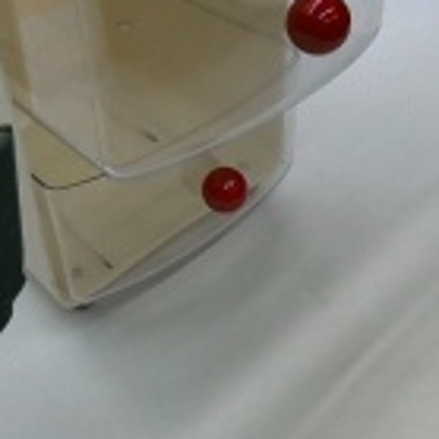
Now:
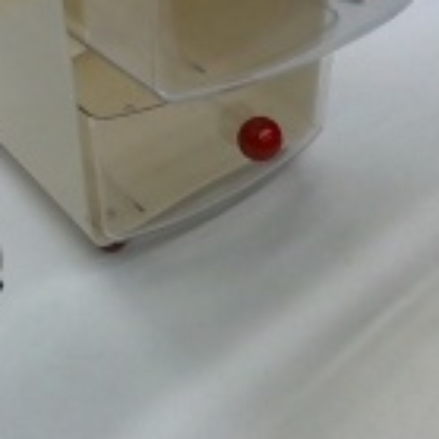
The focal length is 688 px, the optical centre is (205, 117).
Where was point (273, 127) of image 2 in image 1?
[237, 178]
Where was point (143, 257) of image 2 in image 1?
[115, 313]
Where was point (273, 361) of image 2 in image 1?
[250, 418]
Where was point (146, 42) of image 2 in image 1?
[90, 122]
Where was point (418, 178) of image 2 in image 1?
[392, 207]
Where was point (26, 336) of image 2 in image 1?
out of view
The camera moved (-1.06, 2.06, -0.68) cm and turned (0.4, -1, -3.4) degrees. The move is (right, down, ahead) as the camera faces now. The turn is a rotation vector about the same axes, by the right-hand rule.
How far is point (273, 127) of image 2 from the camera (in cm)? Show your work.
Match in image 1: (237, 178)
Lens distortion: small
With the camera's turn undone = (237, 178) rotated by (-0.4, 1, 3.4) degrees = (245, 185)
Disparity in y = 185 - 127 = 58 px
Pixels from centre = 185 - 117 = 68 px
Depth = (focal length × move down - pixels from centre × move ahead) / disparity = (688 × 2.06 - 68 × (-0.68)) / 58 = (1417.28 - (-46.24)) / 58 = 1463.52 / 58 = 25.2 cm
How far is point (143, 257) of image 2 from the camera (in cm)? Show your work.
Match in image 1: (115, 313)
Lens distortion: small
With the camera's turn undone = (115, 313) rotated by (-0.4, 1, 3.4) degrees = (115, 312)
Disparity in y = 312 - 257 = 55 px
Pixels from centre = 312 - 117 = 195 px
Depth = (focal length × move down - pixels from centre × move ahead) / disparity = (688 × 2.06 - 195 × (-0.68)) / 55 = (1417.28 - (-132.6)) / 55 = 1549.88 / 55 = 28.2 cm
